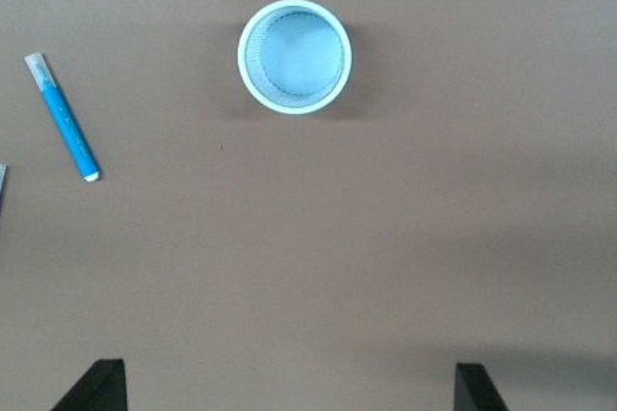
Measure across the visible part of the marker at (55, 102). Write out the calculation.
Physical size ≈ 13.4 cm
Edge pixels: (31, 54), (94, 179)
Size in the image = √((94 − 31)² + (179 − 54)²) = 140 px
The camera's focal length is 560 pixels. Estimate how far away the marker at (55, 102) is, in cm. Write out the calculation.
Distance from the camera = focal length × physical size ÷ size in the image = 560 × 13.4 ÷ 140 = 53.6 cm
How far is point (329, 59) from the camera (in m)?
0.527
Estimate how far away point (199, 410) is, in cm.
62.9
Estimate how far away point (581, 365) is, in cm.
61.1
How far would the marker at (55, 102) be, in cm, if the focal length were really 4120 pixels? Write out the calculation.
Distance from the camera = focal length × physical size ÷ size in the image = 4120 × 13.4 ÷ 140 = 394.3 cm
